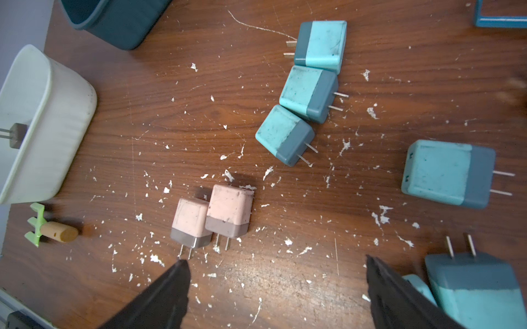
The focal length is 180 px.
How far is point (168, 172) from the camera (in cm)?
26.0
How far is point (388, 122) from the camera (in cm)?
17.4
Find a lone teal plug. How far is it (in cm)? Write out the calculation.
Pixel: (450, 173)
Opposite edges: (454, 204), (464, 144)
Apparent span = √((464 − 454)² + (204 − 144)²) = 61 px
True span ≈ 4.2 cm
Distance = focal length × true span ÷ apparent span = 180 × 4.2 ÷ 61 = 12.4 cm
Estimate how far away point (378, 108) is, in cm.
17.8
